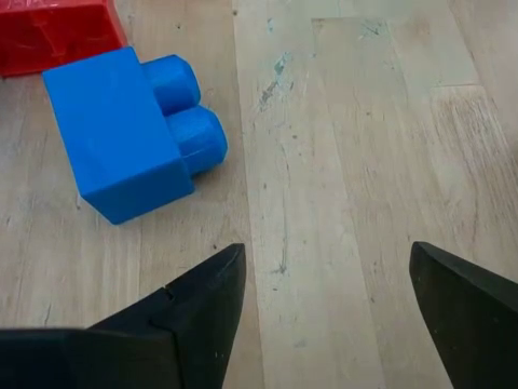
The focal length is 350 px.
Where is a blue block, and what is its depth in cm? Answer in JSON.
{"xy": [144, 139], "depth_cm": 13.4}
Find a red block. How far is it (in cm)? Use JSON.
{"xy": [30, 36], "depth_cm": 16.3}
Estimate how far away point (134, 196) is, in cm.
13.9
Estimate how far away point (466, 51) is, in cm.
21.1
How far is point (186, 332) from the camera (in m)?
0.062
